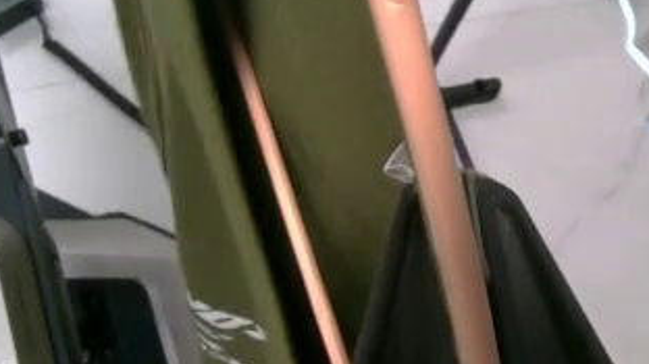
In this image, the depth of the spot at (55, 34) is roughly 47.4 inches.
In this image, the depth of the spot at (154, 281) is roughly 33.3 inches.
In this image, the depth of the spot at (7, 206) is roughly 15.1 inches.
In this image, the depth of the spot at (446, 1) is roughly 55.1 inches.
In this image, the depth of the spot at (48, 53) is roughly 46.8 inches.
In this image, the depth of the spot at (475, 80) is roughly 51.2 inches.
